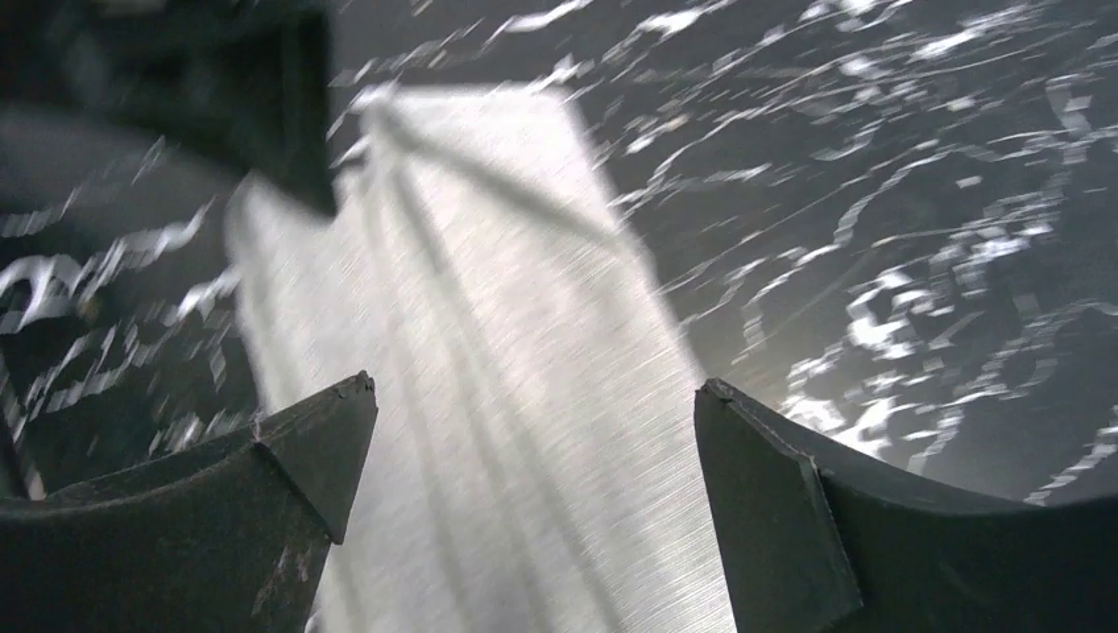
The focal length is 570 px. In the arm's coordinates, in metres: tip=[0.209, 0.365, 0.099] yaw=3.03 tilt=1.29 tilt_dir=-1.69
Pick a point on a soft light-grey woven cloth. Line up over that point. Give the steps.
Soft light-grey woven cloth: pixel (471, 289)
Spot straight below the gripper: (533, 448)
Error right in the image ≈ -0.028 m
Error up in the image ≈ 0.067 m
Image right, in the arm's axes = (cos(yaw), sin(yaw)) = (cos(3.03), sin(3.03)) = (-0.994, 0.111)
Image up, in the arm's axes = (-sin(yaw), cos(yaw)) = (-0.111, -0.994)
Move = error right × image right + error up × image up = -0.028 × (-0.994, 0.111) + 0.067 × (-0.111, -0.994) = (0.020, -0.070) m
Target = tip + move = (0.209, 0.365) + (0.020, -0.070) = (0.229, 0.295) m
Distance to move = √(0.020² + (-0.070)²) = 0.073 m
Lined up to begin with (within 0.02 m)? 0.073 ≥ 0.02, so no
